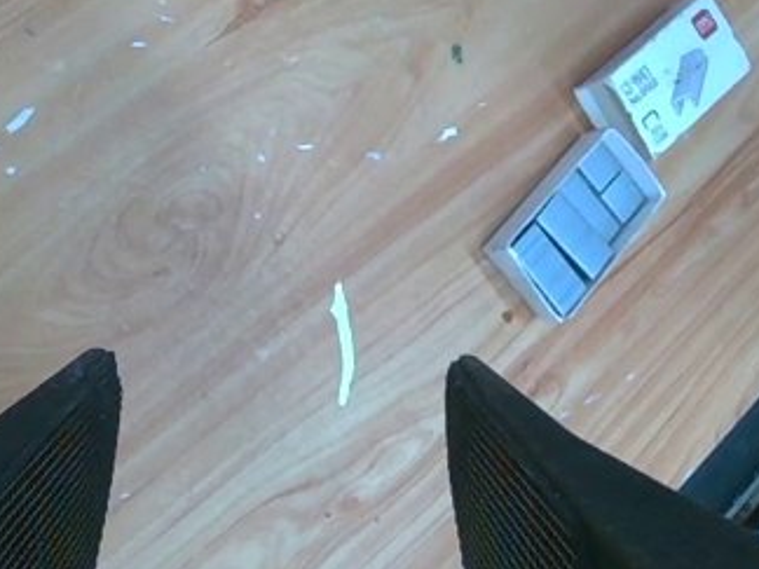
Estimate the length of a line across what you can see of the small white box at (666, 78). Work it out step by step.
Real size ≈ 3.2 cm
Edges: (637, 41), (699, 118)
Size in pixels = sqrt((699 - 637)^2 + (118 - 41)^2) = 99 px
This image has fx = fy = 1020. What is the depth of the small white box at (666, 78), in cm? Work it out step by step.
Depth = focal length * real size / size in pixels = 1020 * 3.2 / 99 = 33.0 cm
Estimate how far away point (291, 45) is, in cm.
29.0
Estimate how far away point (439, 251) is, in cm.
30.1
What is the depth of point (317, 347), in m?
0.28
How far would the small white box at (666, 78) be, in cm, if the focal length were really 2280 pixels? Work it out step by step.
Depth = focal length * real size / size in pixels = 2280 * 3.2 / 99 = 73.7 cm
